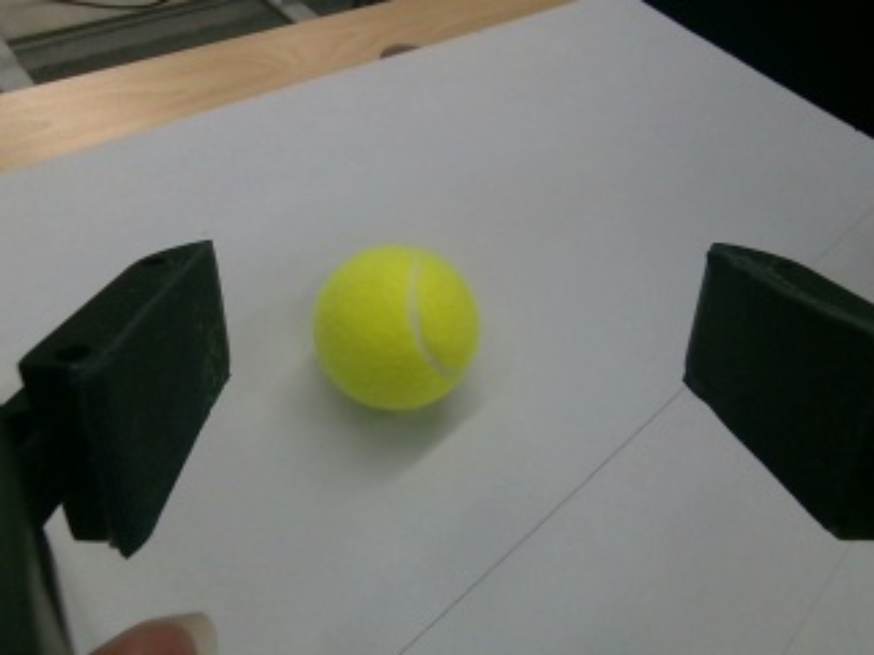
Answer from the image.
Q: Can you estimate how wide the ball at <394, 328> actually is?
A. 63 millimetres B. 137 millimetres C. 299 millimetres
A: A
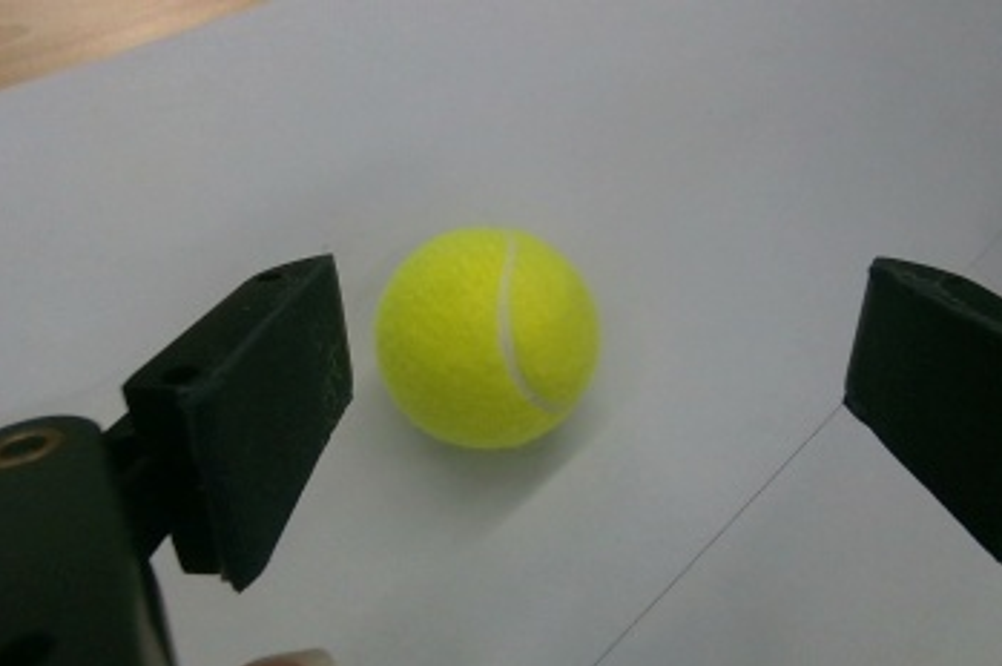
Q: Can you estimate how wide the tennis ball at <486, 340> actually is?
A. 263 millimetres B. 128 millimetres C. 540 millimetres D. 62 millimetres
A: D
